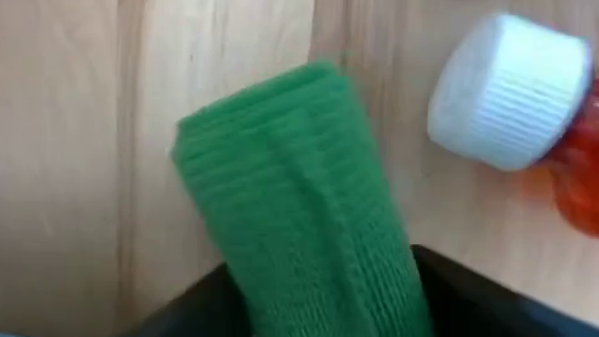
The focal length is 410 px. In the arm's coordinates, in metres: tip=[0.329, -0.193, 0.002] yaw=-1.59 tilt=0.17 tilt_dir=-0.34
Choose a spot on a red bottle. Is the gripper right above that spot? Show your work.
Red bottle: pixel (593, 145)
Where the gripper would land: (328, 259)
Error right in the image ≈ 0.057 m
Error up in the image ≈ 0.031 m
Image right, in the arm's axes = (cos(yaw), sin(yaw)) = (cos(-1.59), sin(-1.59)) = (-0.019, -1.000)
Image up, in the arm's axes = (-sin(yaw), cos(yaw)) = (1.000, -0.019)
Move = error right * image right + error up * image up = 0.057 * (-0.019, -1.000) + 0.031 * (1.000, -0.019) = (0.030, -0.058) m
New position = tip + move = (0.329, -0.193) + (0.030, -0.058) = (0.359, -0.251) m
Length of the move = sqrt(0.030^2 + (-0.058)^2) = 0.065 m
Lined up (within 0.02 m)? 0.065 >= 0.02, so no
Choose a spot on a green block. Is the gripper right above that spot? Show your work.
Green block: pixel (313, 247)
Where the gripper would land: (328, 259)
Error right in the image ≈ -0.007 m
Error up in the image ≈ 0.014 m
Image right, in the arm's axes = (cos(yaw), sin(yaw)) = (cos(-1.59), sin(-1.59)) = (-0.019, -1.000)
Image up, in the arm's axes = (-sin(yaw), cos(yaw)) = (1.000, -0.019)
Move = error right * image right + error up * image up = -0.007 * (-0.019, -1.000) + 0.014 * (1.000, -0.019) = (0.014, 0.007) m
New position = tip + move = (0.329, -0.193) + (0.014, 0.007) = (0.343, -0.186) m
Length of the move = sqrt(0.014^2 + 0.007^2) = 0.016 m
Lined up (within 0.02 m)? 0.016 < 0.02, so yes
